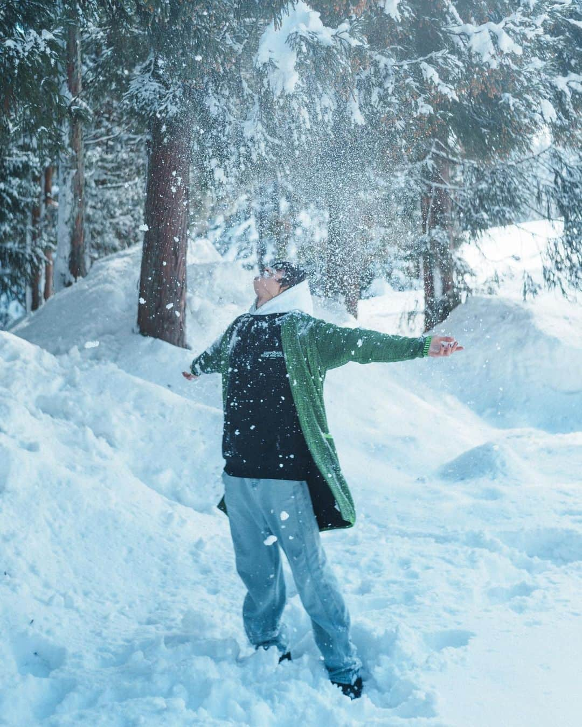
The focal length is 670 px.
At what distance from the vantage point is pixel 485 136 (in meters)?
11.8

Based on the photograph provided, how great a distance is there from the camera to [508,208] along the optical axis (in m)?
13.9

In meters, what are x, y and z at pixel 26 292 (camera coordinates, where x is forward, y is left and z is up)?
(20.41, 8.04, 2.16)

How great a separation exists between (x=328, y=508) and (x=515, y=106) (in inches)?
406

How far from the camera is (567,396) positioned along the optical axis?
11.1 m

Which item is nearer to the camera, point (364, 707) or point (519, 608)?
point (364, 707)

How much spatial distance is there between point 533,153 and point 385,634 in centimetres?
1162

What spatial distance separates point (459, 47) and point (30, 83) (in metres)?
7.15

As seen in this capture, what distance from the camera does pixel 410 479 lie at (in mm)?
7148

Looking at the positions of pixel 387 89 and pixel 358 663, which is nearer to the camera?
pixel 358 663

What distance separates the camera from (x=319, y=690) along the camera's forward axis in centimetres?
292

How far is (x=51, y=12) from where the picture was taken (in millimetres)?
7062

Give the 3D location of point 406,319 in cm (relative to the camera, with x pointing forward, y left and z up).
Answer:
(1570, -269, 103)

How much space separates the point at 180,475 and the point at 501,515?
2.90 metres

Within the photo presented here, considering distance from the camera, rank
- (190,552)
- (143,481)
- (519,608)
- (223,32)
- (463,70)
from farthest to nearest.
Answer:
(463,70) > (223,32) > (143,481) > (190,552) > (519,608)

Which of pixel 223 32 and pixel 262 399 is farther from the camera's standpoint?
pixel 223 32

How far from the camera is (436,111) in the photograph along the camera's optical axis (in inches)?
433

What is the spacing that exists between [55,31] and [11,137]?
1.51 m

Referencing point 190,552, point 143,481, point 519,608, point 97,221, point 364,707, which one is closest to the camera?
point 364,707

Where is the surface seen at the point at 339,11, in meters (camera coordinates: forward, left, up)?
(9.38, -0.67, 4.93)

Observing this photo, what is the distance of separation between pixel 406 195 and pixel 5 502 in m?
10.8

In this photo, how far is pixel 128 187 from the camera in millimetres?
19891

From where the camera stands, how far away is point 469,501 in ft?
19.6
